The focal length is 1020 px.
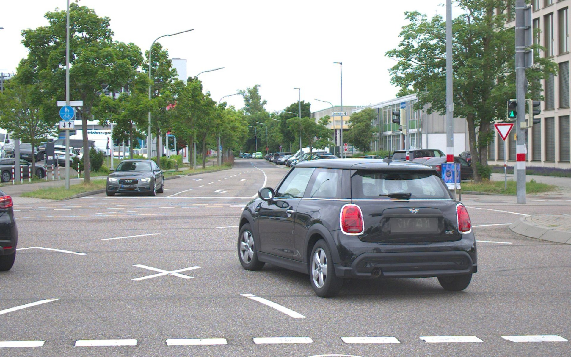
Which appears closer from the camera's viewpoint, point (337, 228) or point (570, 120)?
point (337, 228)

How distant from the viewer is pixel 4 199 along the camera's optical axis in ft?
38.8

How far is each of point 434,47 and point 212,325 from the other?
1482 inches

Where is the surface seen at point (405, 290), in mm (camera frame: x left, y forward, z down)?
(-1342, 11191, 1260)

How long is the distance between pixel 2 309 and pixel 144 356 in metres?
2.69

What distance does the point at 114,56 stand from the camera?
4244 centimetres

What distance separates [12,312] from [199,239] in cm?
742

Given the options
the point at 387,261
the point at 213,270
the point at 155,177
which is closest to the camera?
the point at 387,261

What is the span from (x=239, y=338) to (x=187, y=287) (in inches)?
117

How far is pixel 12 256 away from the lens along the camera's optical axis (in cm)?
1190

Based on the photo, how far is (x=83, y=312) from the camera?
9632mm

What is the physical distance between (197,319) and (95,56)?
112 feet

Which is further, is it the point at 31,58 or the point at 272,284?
the point at 31,58

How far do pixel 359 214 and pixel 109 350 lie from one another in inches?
123

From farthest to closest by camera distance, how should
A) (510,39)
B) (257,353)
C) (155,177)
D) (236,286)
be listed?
(510,39)
(155,177)
(236,286)
(257,353)

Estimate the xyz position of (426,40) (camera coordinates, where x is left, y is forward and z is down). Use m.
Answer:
(-6.32, 44.91, -5.86)

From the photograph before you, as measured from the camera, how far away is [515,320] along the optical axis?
30.5 ft

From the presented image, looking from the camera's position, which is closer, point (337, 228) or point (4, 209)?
point (337, 228)

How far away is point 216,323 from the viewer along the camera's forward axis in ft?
29.9

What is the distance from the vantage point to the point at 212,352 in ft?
25.6

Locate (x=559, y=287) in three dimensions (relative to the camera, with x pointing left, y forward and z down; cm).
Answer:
(-305, 1129, 124)

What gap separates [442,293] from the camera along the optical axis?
35.7 ft

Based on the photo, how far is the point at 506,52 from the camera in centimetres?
4400
